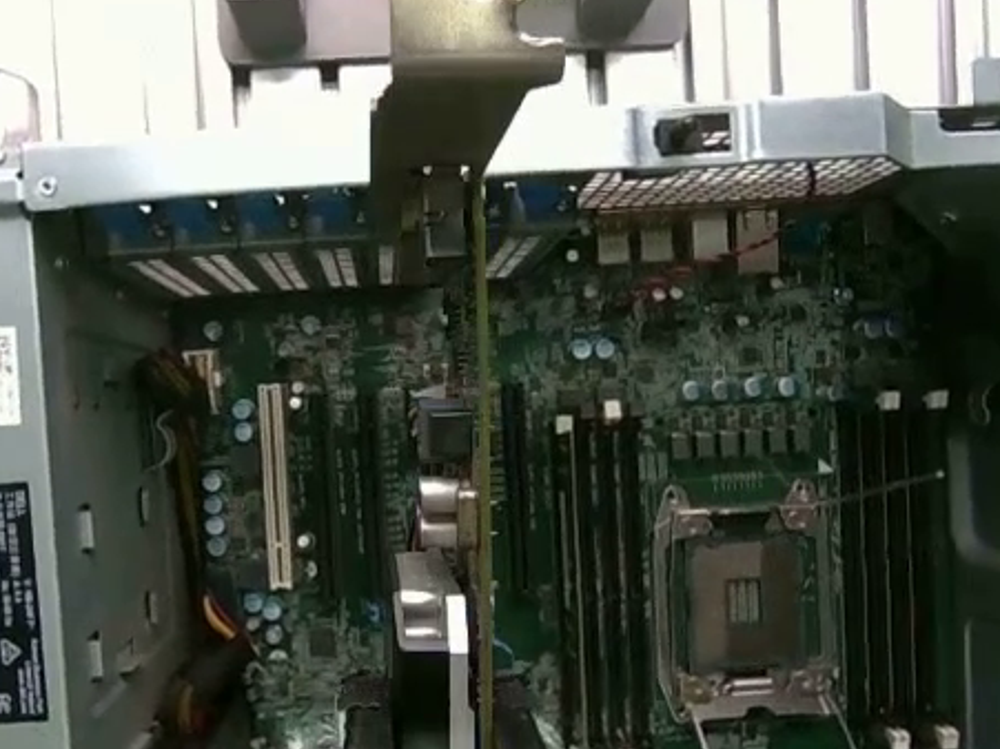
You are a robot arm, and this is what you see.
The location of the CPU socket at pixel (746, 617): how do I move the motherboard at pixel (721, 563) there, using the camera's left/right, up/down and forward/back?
0.011 m right, 0.023 m down, 0.000 m forward.

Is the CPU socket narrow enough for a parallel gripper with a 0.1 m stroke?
Yep.

